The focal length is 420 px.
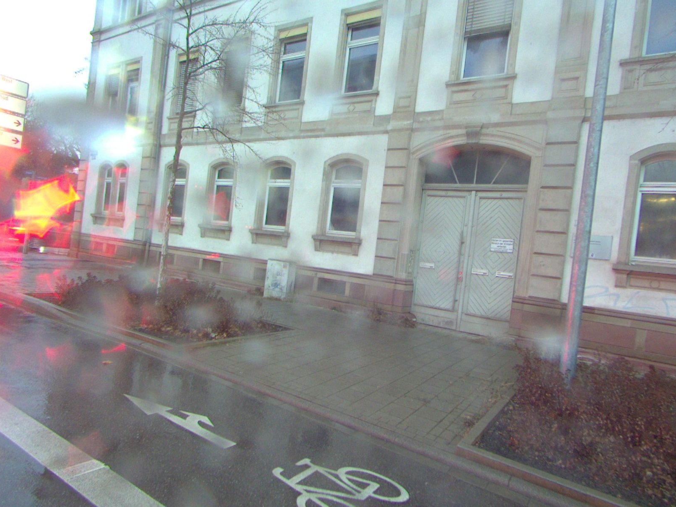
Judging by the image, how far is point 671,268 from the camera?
7078mm

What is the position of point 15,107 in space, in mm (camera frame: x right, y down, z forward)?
(-10709, -4652, 14548)

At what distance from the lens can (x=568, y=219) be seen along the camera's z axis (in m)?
7.82

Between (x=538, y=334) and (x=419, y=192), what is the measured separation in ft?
13.5

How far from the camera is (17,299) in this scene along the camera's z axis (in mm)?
8053

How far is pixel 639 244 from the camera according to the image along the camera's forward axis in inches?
292

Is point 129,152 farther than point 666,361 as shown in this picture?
Yes

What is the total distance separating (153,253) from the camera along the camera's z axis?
15.5 m

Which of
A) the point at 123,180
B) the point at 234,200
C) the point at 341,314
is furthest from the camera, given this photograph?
the point at 123,180

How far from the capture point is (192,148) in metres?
14.6

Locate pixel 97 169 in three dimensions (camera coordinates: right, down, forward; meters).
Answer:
(-9.93, -3.34, 17.86)

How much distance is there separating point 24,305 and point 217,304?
342 centimetres

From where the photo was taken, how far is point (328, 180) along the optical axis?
1136 centimetres

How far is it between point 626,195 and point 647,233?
77 centimetres

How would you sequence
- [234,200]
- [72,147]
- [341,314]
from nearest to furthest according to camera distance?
[341,314] < [234,200] < [72,147]

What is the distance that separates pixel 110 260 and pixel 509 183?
48.7 feet

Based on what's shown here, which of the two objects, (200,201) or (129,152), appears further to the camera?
(129,152)

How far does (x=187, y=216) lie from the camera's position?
14.6m

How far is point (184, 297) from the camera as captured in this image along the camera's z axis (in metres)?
7.26

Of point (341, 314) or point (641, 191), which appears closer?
point (641, 191)

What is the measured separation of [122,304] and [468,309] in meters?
6.93

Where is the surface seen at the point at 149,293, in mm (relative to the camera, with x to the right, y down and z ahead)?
(-3233, 671, 7344)

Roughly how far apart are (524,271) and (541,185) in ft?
5.53
